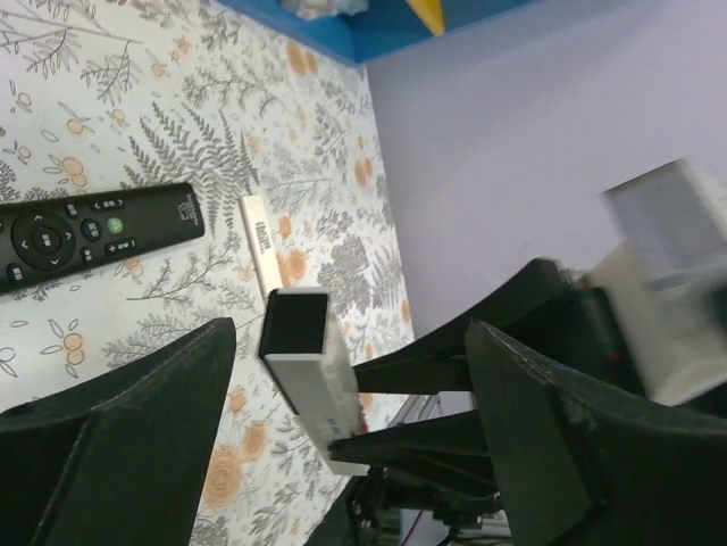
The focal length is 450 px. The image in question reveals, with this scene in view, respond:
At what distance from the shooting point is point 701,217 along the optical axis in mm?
119

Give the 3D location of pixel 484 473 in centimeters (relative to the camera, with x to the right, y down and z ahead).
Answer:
(5.9, 8.9, 20.1)

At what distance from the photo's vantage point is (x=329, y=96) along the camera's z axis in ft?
1.885

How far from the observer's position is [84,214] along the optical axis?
231 millimetres

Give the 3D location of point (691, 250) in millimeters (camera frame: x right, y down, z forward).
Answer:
(90, -7, 117)

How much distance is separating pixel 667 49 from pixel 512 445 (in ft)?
2.342

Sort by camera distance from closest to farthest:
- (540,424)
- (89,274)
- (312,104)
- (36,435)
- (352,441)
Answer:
(36,435), (540,424), (352,441), (89,274), (312,104)

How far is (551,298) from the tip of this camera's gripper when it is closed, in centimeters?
8.1

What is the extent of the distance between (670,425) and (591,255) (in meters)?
0.695

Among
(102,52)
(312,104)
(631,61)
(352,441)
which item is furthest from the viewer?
(631,61)

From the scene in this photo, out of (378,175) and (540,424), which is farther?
(378,175)

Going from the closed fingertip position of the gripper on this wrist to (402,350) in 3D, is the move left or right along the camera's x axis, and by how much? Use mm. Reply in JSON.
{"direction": "right", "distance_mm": 24}

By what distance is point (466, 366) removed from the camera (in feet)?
0.683

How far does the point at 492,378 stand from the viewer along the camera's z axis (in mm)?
125

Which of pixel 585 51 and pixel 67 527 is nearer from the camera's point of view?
pixel 67 527

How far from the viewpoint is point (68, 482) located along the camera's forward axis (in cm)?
6.5

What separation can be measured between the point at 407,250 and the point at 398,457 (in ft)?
1.971

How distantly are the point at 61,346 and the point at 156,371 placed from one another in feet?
0.547

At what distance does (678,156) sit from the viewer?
0.614 m

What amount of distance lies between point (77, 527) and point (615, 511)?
84 mm

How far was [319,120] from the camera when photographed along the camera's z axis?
0.539m

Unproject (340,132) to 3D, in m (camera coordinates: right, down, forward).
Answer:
(-0.019, -0.191, 0.591)

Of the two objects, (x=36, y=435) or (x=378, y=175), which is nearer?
(x=36, y=435)

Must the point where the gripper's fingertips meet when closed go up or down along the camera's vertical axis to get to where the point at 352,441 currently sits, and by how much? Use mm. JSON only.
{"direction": "down", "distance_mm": 58}

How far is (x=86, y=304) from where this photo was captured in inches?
9.46

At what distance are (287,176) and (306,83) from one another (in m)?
0.140

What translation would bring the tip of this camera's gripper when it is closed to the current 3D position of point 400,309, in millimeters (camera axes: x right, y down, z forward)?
(74, 34, 561)
